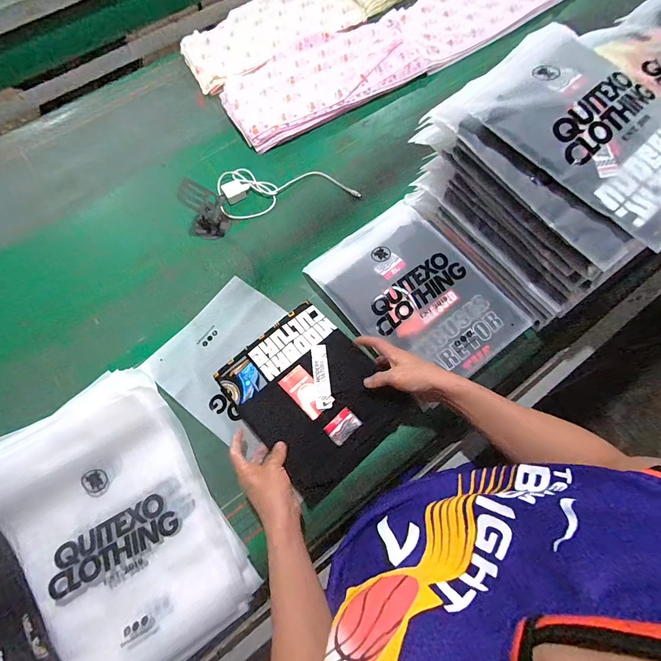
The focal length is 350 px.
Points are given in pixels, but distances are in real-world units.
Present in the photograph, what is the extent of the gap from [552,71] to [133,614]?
961 mm

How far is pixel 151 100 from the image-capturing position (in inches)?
37.28

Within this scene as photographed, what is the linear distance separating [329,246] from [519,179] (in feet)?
1.18

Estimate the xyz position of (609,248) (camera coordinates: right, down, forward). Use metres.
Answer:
(0.360, -0.106, 0.447)

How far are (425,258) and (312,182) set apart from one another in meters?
0.33

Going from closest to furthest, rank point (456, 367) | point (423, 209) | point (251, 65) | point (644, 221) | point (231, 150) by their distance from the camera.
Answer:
point (644, 221), point (456, 367), point (423, 209), point (231, 150), point (251, 65)

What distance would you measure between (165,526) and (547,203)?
0.71 metres

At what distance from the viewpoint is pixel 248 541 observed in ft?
1.74

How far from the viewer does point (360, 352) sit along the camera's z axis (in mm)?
613

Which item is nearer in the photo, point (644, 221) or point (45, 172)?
point (644, 221)

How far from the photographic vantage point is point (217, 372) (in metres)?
0.62

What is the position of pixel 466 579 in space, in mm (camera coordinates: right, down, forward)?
(112, 204, 283)

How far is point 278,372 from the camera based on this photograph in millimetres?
606

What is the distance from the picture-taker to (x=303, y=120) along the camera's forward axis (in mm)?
816

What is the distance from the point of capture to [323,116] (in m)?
0.83

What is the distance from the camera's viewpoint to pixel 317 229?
0.73 meters

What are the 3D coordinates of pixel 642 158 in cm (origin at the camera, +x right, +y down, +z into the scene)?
(39.0, -21.4, 43.1)

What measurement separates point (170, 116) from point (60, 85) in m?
0.41

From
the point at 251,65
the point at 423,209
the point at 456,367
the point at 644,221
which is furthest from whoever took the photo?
the point at 251,65

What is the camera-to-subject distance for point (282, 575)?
412 mm

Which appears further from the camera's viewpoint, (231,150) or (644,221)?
(231,150)

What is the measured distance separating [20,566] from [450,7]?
1.53m

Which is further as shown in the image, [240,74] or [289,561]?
[240,74]
